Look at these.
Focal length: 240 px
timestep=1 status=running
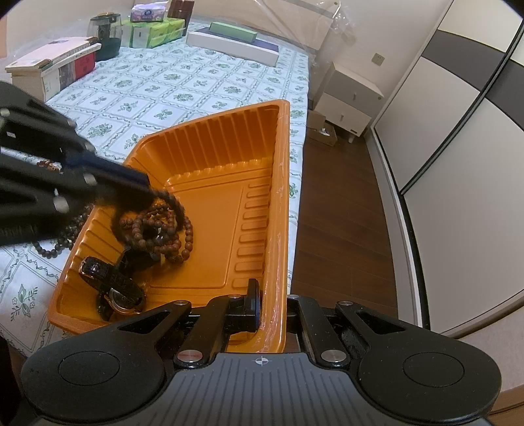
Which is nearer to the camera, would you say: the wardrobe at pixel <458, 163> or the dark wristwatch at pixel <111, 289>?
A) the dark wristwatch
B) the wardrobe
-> A
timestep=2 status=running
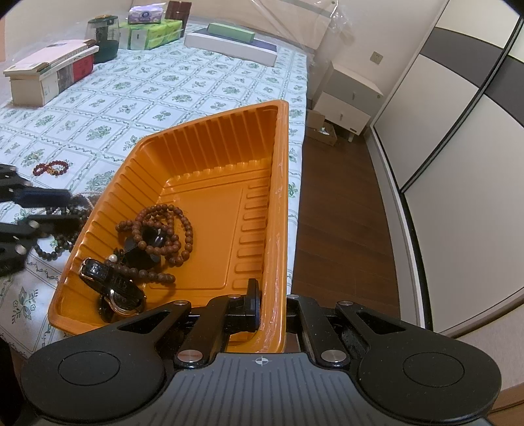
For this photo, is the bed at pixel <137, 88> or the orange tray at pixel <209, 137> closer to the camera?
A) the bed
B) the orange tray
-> B
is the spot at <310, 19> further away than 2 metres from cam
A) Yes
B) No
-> B
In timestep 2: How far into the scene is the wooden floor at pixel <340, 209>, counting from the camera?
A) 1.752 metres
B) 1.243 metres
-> B
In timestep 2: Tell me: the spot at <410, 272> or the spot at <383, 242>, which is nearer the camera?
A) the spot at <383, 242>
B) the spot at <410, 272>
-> B
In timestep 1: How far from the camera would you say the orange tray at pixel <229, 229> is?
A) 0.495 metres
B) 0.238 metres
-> B
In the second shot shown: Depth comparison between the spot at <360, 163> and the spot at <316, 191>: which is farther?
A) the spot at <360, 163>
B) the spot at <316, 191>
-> A
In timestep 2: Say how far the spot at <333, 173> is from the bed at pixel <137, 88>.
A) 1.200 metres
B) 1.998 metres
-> A
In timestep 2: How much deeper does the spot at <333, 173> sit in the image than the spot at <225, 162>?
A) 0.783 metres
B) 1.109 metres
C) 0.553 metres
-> B
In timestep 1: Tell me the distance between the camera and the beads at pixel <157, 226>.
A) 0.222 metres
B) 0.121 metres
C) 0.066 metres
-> A
